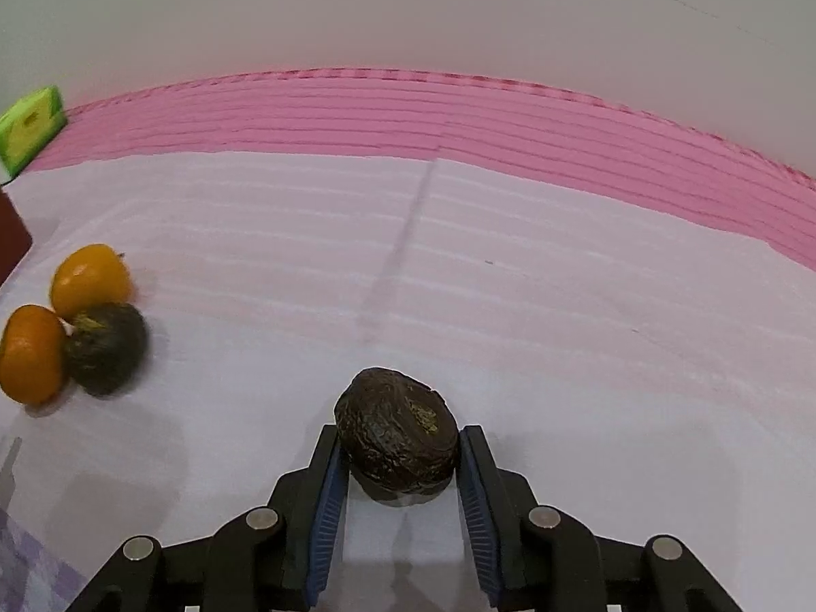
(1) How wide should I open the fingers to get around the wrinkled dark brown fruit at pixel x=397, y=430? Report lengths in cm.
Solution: ~3.7 centimeters
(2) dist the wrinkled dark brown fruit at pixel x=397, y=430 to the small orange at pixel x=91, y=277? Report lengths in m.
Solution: ~0.140 meters
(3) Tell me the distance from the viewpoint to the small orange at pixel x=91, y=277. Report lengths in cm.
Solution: ~13.8 centimeters
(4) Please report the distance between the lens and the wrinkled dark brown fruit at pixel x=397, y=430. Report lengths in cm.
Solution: ~10.6 centimeters
